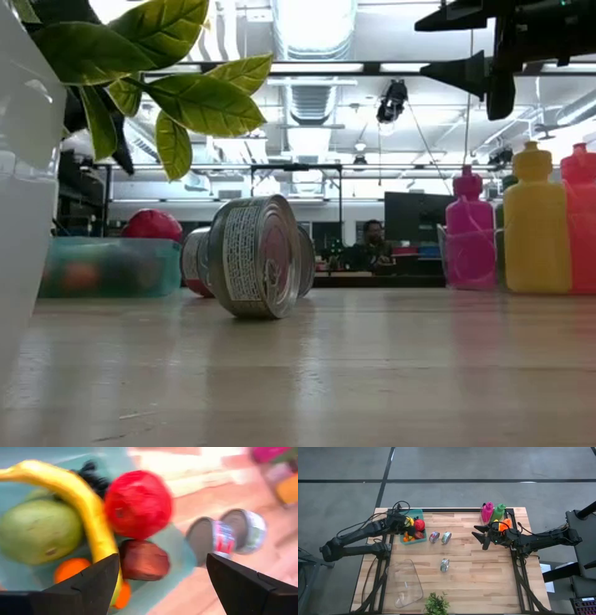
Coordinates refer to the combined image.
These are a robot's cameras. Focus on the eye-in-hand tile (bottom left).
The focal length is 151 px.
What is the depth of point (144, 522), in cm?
16.2
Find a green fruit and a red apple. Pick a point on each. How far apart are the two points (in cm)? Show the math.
Green fruit: at (39, 531), depth: about 15.3 cm
Red apple: at (137, 503), depth: about 15.3 cm
Gap across the image: about 10.5 cm
Depth gap = 15.3 - 15.3 = 0.0 cm
Straight-line distance = sqrt(gap across the image^2 + depth gap^2) = sqrt(10.5^2 + 0.0^2) = 10.5 cm
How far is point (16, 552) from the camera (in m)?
0.151
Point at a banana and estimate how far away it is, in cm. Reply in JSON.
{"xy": [82, 500], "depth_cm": 17.3}
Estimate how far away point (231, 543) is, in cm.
22.5
